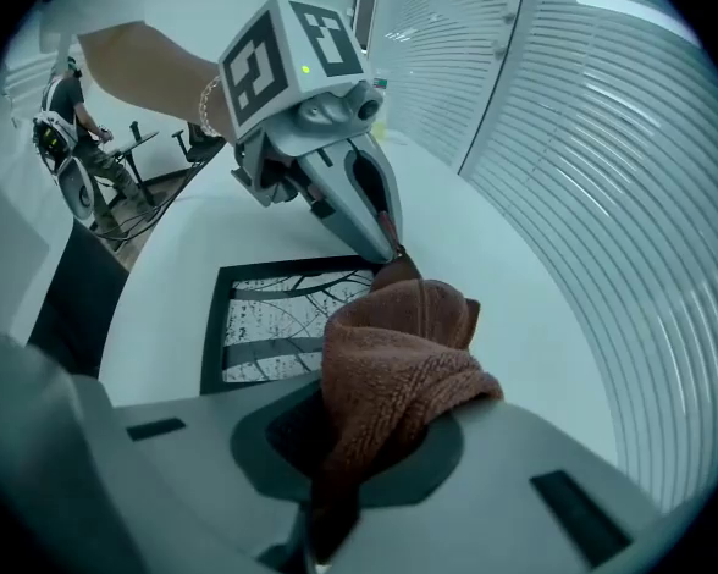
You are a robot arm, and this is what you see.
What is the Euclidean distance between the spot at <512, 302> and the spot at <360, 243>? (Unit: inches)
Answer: 8.2
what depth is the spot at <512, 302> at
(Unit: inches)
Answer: 7.8
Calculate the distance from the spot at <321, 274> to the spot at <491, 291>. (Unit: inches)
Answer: 8.0
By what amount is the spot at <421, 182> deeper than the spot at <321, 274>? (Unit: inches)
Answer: 6.5
